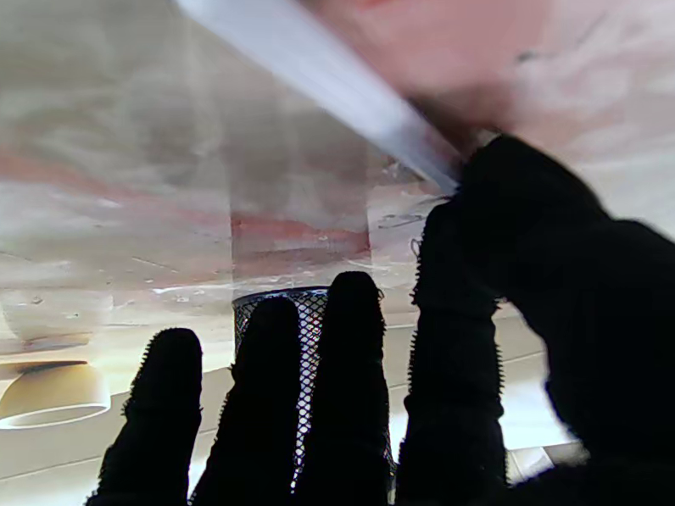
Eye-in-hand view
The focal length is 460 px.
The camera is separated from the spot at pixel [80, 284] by nineteen centimetres.
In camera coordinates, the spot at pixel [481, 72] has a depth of seven centimetres.
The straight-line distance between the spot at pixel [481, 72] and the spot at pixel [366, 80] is two centimetres.
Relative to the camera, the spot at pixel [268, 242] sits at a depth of fifteen centimetres.
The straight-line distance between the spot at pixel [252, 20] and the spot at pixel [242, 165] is four centimetres.
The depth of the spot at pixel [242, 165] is nine centimetres.
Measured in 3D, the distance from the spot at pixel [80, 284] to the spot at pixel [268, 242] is nine centimetres.
